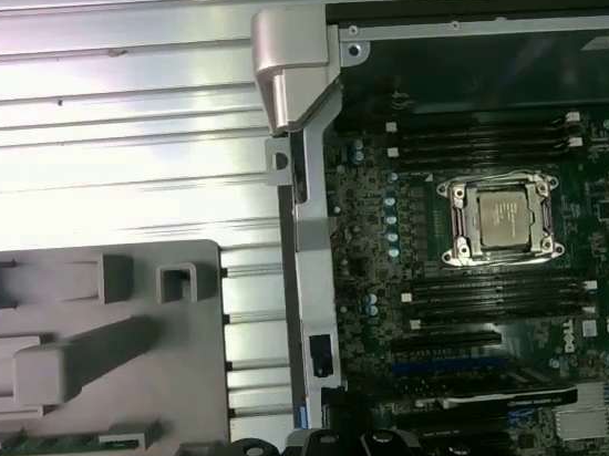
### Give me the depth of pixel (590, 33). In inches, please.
9.0 inches

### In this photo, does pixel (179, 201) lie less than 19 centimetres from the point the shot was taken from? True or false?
False

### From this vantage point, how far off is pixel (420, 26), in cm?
21.3 centimetres

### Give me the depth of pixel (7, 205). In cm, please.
38.3 centimetres

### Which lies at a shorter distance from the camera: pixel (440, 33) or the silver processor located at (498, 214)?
Pixel (440, 33)

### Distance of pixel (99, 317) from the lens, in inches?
14.4 inches

